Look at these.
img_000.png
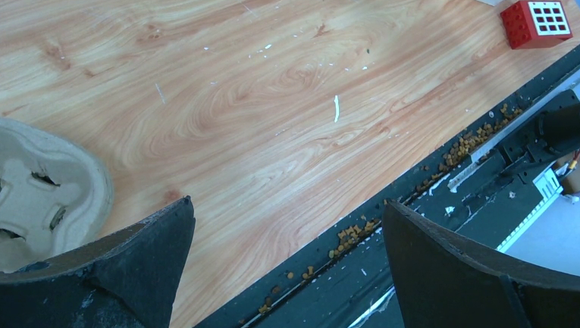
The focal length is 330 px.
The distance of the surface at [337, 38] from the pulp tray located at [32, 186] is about 13.7 inches.
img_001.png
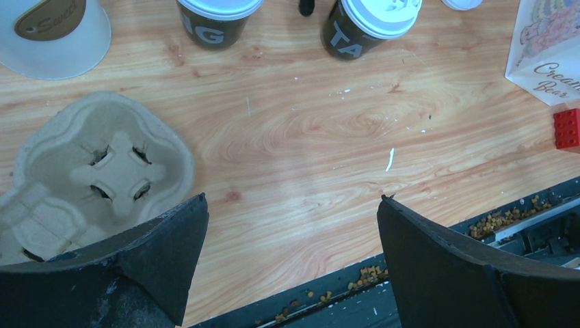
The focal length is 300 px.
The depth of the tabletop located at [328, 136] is 14.5 inches.
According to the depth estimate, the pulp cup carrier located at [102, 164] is 9.9 inches from the camera.
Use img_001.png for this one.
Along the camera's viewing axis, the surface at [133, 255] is 3.1 inches out.
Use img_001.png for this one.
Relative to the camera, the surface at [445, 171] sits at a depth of 16.4 inches.
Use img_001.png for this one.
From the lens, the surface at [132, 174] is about 10.3 inches away.
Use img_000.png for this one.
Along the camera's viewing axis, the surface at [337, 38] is 16.1 inches out.
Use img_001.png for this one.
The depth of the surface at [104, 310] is 2.7 inches.
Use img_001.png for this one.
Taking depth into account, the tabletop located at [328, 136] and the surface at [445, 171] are 7.2 inches apart.
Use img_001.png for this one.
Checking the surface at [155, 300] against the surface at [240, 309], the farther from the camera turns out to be the surface at [240, 309].
